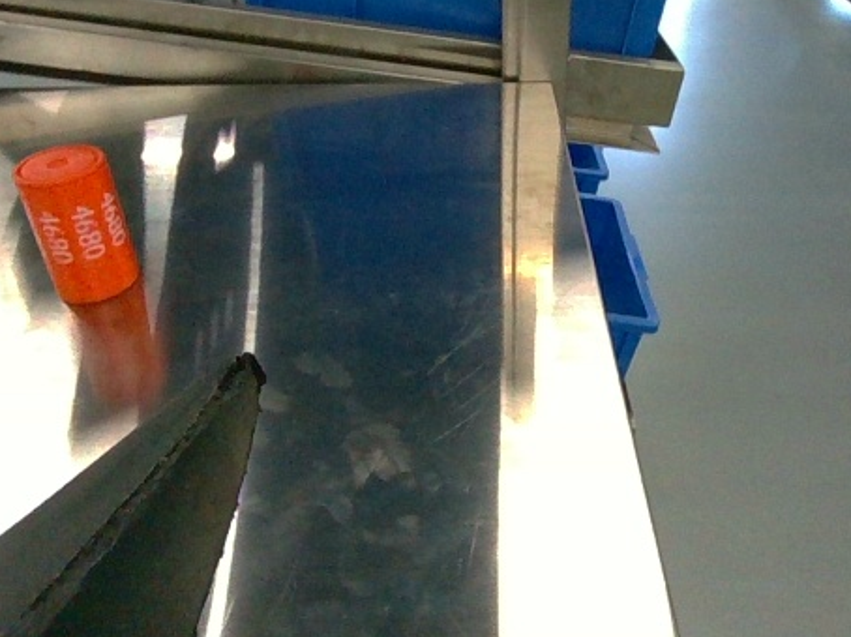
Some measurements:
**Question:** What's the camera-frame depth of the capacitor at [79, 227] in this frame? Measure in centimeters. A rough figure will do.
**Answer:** 42

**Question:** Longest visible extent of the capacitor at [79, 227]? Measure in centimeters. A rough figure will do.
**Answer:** 9

